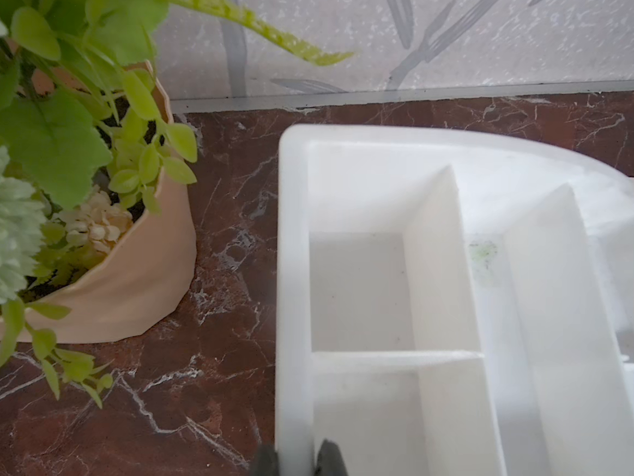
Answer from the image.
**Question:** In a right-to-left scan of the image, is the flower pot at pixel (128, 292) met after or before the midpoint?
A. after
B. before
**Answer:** A

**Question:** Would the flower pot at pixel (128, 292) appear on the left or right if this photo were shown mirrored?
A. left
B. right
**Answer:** B

